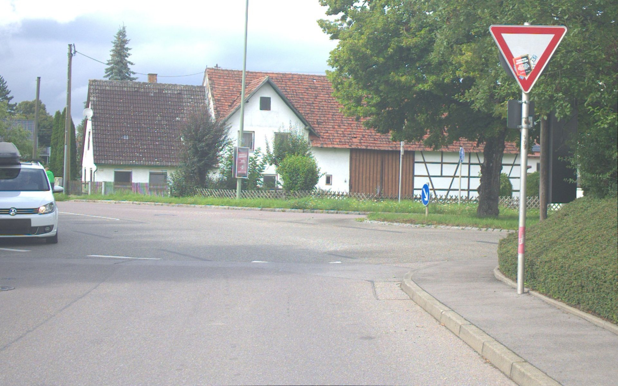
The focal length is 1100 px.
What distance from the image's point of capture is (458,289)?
42.8 ft

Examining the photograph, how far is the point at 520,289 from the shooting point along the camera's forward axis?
12772 mm

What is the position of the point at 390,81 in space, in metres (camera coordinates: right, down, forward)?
(2.26, -2.90, 29.87)

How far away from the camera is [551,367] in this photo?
7981mm

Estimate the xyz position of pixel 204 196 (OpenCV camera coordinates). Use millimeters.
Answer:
(-4129, 291, 44493)

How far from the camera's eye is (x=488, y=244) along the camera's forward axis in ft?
74.0

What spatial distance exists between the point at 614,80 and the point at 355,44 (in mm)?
17406

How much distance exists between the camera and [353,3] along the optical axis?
30468mm

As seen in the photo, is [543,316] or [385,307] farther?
[385,307]

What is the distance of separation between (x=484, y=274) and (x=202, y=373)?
7.11 m

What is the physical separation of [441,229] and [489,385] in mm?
19423

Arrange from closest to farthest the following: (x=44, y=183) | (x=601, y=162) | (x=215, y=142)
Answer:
(x=601, y=162)
(x=44, y=183)
(x=215, y=142)

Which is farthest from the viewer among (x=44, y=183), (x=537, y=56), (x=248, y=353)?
(x=44, y=183)

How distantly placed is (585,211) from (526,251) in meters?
1.23

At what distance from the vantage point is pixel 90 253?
1936 cm

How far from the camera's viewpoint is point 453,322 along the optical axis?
10.8 metres

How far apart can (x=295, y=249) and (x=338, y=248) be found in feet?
3.33

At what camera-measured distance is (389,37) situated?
95.9ft

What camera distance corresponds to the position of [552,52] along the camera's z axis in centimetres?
1211

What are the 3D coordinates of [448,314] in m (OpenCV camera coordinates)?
(1.44, 1.27, 11.22)

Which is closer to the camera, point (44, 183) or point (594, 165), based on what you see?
point (594, 165)

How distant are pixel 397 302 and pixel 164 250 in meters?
7.98

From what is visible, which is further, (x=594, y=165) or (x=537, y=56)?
(x=594, y=165)
